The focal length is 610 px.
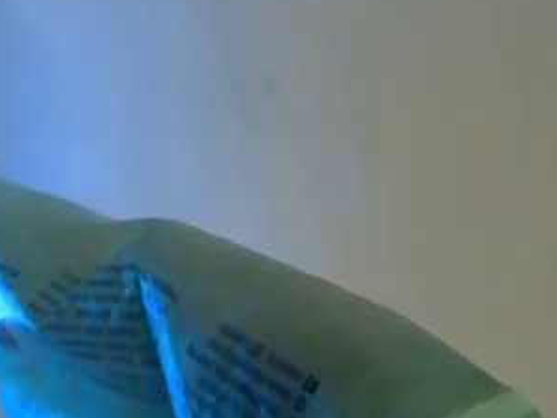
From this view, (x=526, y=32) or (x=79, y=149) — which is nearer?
(x=526, y=32)

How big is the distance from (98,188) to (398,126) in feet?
0.297

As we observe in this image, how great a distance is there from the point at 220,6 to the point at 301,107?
0.109 ft

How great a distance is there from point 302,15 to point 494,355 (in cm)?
12.5

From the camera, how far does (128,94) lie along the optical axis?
0.556ft

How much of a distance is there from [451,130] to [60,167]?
0.113 m

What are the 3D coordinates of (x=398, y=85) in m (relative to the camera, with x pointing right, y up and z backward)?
(0.031, 0.032, -0.161)

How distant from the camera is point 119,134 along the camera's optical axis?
0.576 feet

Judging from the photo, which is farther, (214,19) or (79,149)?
(79,149)

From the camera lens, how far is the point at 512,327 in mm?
195

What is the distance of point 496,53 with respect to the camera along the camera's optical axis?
0.154 meters

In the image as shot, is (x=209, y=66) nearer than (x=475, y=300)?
Yes

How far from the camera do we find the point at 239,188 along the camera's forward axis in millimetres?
180

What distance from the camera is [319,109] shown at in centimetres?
16.6

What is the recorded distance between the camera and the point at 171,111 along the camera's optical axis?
0.559 ft

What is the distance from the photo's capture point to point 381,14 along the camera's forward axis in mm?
153

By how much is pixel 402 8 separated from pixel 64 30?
0.087 meters

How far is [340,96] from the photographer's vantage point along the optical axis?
16.4cm

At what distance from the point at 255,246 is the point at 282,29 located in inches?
2.61

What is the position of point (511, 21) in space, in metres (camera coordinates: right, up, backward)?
(0.055, 0.045, -0.150)

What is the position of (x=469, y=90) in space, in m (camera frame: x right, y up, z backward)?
(0.049, 0.030, -0.160)
